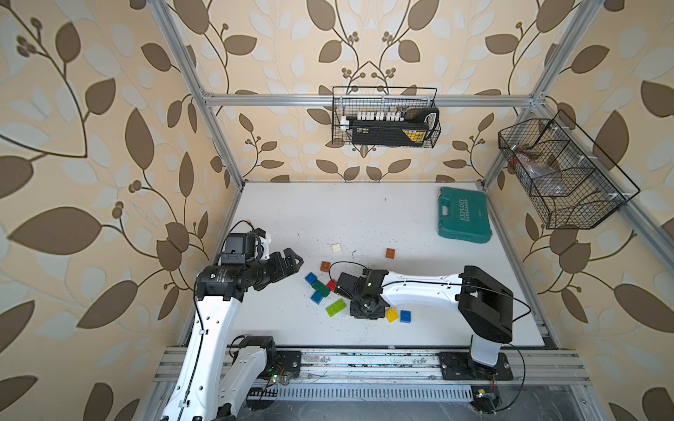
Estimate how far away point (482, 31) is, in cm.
78.0
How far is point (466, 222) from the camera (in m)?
1.027
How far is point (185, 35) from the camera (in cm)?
79.6
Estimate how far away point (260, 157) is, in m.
1.152
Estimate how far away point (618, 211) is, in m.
0.626
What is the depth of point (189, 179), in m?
0.909
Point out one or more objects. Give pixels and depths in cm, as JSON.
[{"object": "green tool case", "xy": [464, 214], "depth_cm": 104.0}, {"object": "black box in basket", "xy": [417, 125], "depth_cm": 84.1}, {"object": "blue lego brick", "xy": [316, 297], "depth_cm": 86.7}, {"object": "blue lego brick", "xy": [405, 316], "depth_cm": 83.2}, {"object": "plastic bag in basket", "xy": [545, 176], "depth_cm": 70.5}, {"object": "blue lego brick", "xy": [310, 278], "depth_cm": 91.5}]
